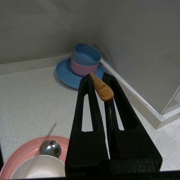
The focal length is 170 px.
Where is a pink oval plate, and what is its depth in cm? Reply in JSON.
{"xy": [25, 151], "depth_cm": 39.5}
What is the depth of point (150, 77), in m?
0.512
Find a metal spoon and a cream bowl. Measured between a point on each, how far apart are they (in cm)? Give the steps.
Metal spoon: at (50, 149), depth ≈ 39.7 cm
Cream bowl: at (38, 169), depth ≈ 36.7 cm
Offset across the image ≈ 3.9 cm
Depth offset = 39.7 − 36.7 = 3.0 cm
Distance = √(offset across the image² + depth offset²) = √(3.9² + 3.0²) = 4.9 cm
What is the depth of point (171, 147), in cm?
47.5
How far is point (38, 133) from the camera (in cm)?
45.0
